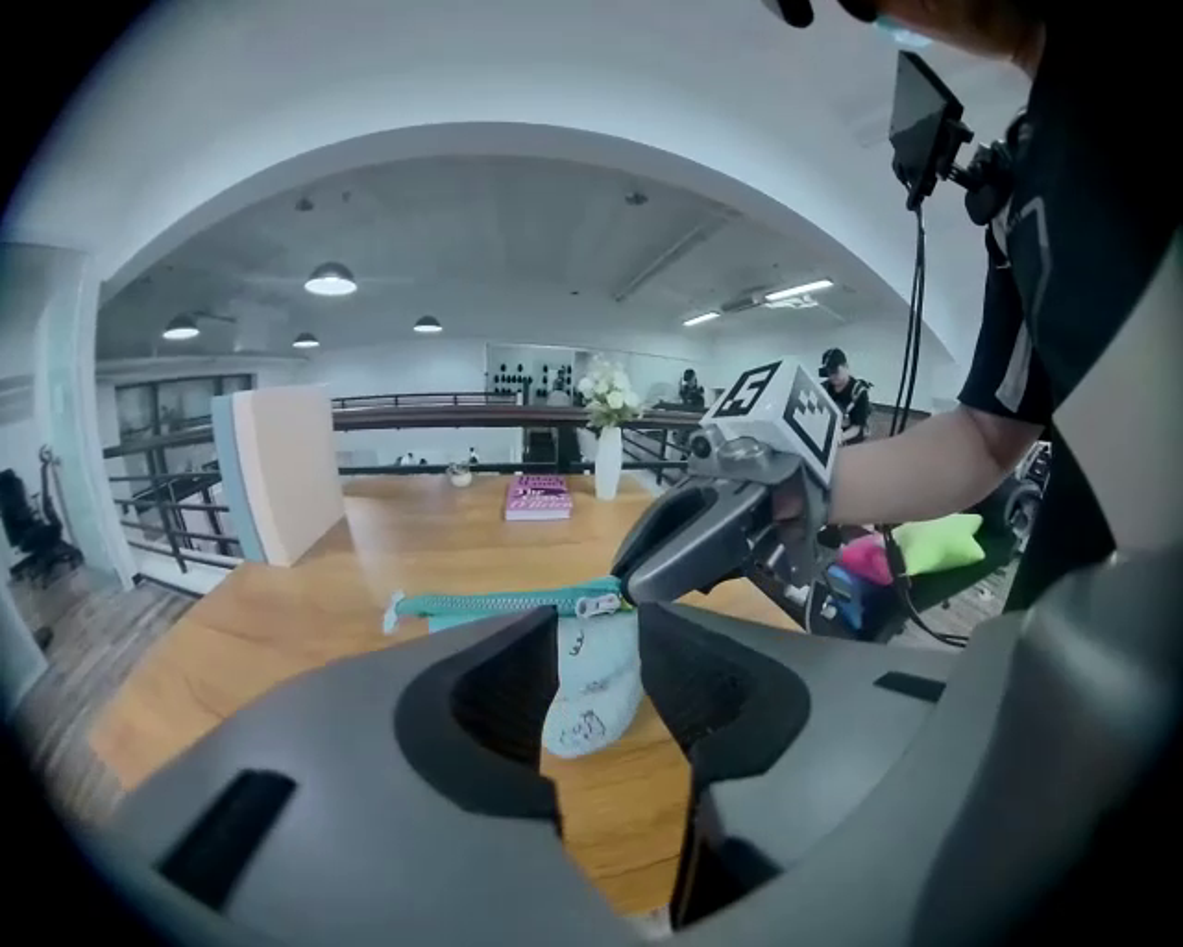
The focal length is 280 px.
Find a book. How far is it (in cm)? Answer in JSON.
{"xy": [536, 494], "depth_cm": 72.9}
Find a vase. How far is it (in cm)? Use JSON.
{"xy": [610, 455], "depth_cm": 77.5}
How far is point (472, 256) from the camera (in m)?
3.804
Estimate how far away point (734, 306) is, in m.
4.272
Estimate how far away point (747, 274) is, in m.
3.734
